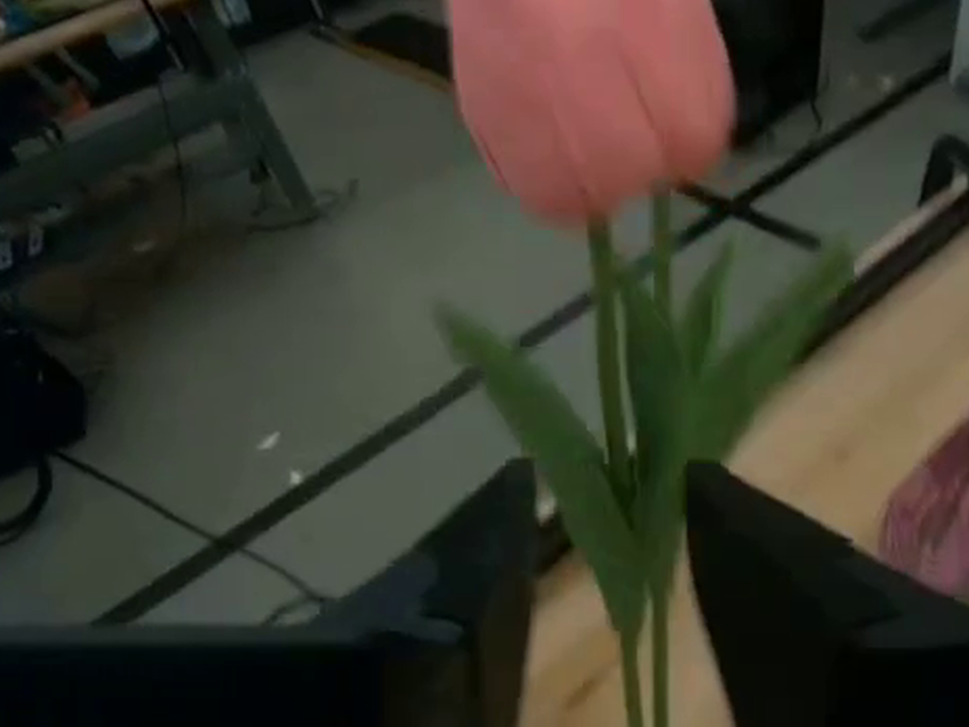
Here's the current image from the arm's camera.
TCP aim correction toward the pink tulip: Left: 0.5 centimeters, up: 6.4 centimeters.
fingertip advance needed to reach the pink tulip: 1.6 centimeters.
